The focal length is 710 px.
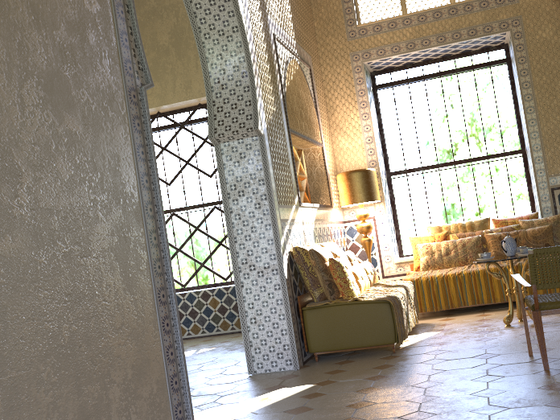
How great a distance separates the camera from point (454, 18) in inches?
535

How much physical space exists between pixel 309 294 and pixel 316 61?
562cm

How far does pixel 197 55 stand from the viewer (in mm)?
15017

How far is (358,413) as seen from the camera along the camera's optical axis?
6442mm

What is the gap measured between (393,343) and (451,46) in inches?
273

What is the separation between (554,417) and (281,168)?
18.2 ft

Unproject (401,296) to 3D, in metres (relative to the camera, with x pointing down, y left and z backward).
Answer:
(1.23, -1.72, -10.07)

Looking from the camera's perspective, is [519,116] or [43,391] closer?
[43,391]

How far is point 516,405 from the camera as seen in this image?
5.90 meters

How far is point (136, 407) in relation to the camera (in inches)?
201

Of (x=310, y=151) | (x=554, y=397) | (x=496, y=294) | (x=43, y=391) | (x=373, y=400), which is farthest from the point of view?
(x=310, y=151)

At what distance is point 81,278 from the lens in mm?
4703

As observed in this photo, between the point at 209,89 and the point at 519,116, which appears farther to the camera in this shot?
the point at 519,116

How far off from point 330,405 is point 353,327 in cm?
253

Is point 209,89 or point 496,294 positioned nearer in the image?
point 209,89

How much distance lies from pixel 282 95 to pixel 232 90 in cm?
155

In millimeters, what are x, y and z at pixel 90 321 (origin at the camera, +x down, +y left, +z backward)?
(737, 1253, -4722)

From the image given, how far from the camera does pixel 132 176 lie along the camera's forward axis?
5.65 metres

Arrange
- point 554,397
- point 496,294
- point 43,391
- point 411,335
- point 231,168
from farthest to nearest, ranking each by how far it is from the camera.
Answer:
point 496,294
point 411,335
point 231,168
point 554,397
point 43,391

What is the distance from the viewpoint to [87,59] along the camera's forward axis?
207 inches

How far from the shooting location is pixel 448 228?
13327 mm

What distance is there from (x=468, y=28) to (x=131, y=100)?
370 inches

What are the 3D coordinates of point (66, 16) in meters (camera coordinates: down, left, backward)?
(-1.37, 1.51, -5.07)
